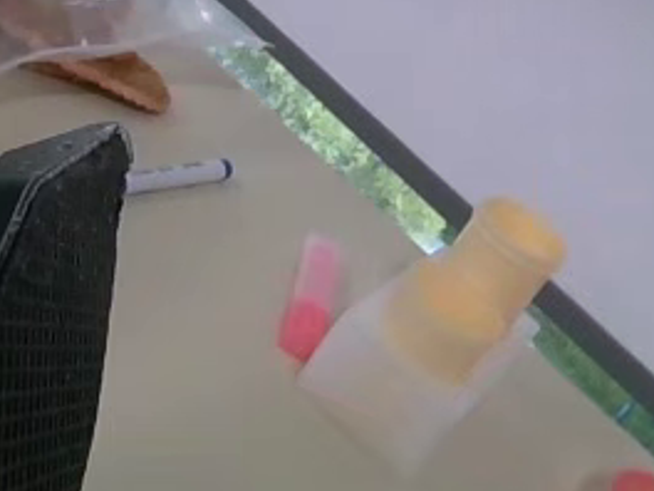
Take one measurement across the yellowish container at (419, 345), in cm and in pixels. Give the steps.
Real size ≈ 15.5 cm
Edges: (346, 430), (534, 213)
Size in the image = sqrt((534 - 346)^2 + (430 - 213)^2) = 287 px
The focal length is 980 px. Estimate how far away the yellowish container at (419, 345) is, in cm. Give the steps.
Distance from the camera = focal length * real size / size in the image = 980 * 15.5 / 287 = 52.9 cm
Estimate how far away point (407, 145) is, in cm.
84.1
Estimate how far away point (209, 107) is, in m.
0.731
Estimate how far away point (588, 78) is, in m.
0.744
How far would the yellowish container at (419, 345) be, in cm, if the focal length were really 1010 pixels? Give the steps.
Distance from the camera = focal length * real size / size in the image = 1010 * 15.5 / 287 = 54.5 cm
